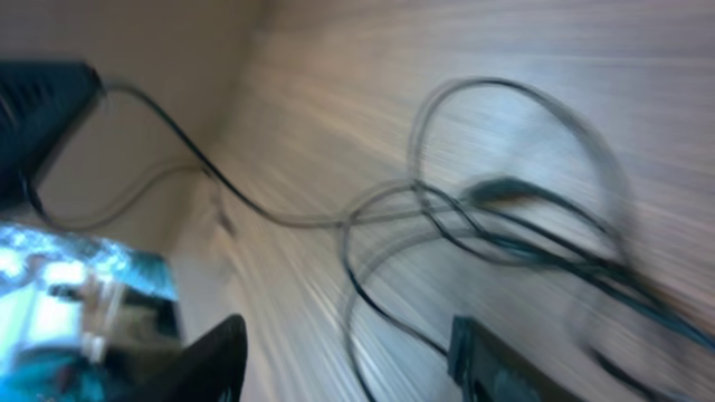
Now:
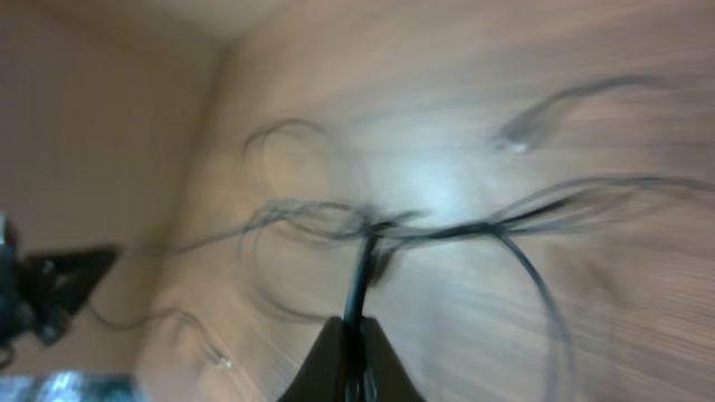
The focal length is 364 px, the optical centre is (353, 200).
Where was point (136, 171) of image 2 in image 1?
[188, 41]
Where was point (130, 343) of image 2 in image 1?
[169, 227]
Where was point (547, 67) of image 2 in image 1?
out of view
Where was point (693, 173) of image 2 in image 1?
out of view
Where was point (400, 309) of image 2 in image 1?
[504, 299]
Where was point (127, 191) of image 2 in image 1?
[177, 64]
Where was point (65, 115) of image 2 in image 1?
out of view
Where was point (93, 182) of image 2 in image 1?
[140, 46]
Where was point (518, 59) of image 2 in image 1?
out of view
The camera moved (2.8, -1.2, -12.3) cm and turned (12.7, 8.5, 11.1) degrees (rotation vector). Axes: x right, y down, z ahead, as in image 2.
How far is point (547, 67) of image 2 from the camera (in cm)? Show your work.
Match in image 1: out of view, so can't triangulate
Depth ≈ 27.7 cm
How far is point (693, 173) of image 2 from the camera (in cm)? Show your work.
Match in image 1: out of view, so can't triangulate
Depth ≈ 20.3 cm
